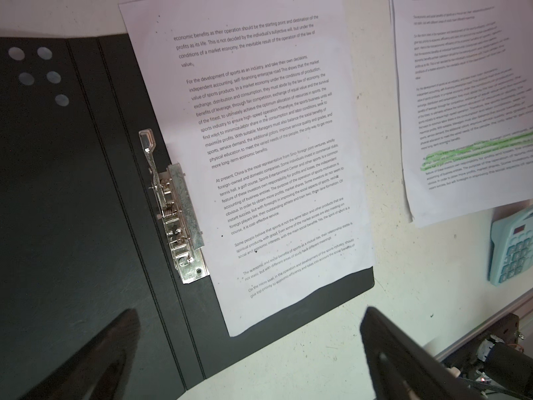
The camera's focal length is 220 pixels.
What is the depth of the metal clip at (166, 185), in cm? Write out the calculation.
True span: about 13.4 cm
Opposite edges: (150, 129), (195, 280)
Span in the image = sqrt((195 - 150)^2 + (280 - 129)^2) = 158 px
Depth = focal length * true span / span in the image = 220 * 13.4 / 158 = 18.7 cm
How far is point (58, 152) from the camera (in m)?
0.169
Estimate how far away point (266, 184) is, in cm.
23.0
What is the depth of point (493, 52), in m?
0.322
